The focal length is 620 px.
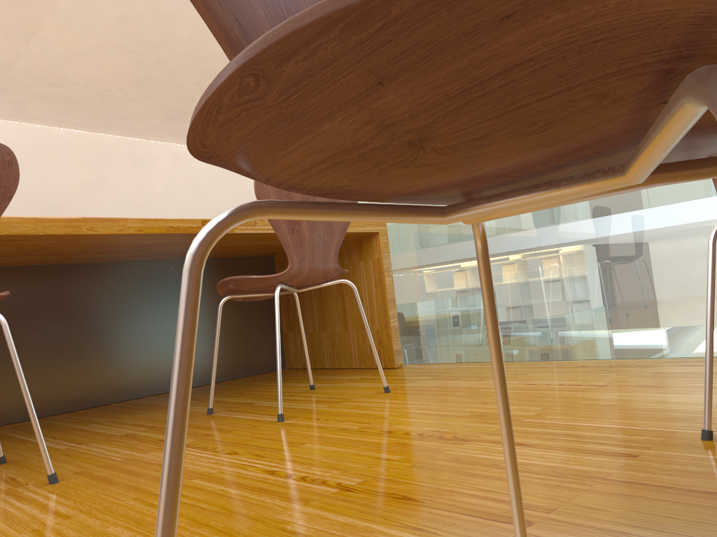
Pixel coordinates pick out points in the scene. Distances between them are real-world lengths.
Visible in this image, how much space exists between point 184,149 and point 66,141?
165 cm

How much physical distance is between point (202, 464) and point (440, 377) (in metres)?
1.04

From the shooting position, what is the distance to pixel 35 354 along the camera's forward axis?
2.26m

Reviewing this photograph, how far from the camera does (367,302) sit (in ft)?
8.53

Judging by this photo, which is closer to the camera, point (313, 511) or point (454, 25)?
point (454, 25)

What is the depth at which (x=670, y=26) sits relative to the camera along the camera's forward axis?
19 centimetres

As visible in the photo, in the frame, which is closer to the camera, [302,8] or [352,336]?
[302,8]

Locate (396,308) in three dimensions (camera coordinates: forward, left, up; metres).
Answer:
(2.55, -0.16, -0.17)

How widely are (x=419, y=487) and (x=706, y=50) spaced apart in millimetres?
840

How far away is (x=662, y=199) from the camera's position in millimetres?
1934

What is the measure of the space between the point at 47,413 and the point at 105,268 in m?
0.58

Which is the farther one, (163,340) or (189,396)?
(163,340)

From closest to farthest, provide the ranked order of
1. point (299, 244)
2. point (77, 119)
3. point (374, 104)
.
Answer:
point (374, 104) → point (299, 244) → point (77, 119)

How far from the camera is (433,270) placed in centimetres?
251

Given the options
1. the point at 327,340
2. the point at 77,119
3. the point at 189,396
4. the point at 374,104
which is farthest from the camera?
the point at 77,119

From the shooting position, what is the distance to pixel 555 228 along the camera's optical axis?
216 cm

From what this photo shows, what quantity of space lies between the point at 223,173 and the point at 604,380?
844 cm

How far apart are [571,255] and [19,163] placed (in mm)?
7310

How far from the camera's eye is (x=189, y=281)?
0.36 meters

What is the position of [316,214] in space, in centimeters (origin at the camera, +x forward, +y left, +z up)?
(38, 3, 3)

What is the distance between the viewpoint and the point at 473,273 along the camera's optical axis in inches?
94.0

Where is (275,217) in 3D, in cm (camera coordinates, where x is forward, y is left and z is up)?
(38, 5, 3)

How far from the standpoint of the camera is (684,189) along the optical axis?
74.5 inches
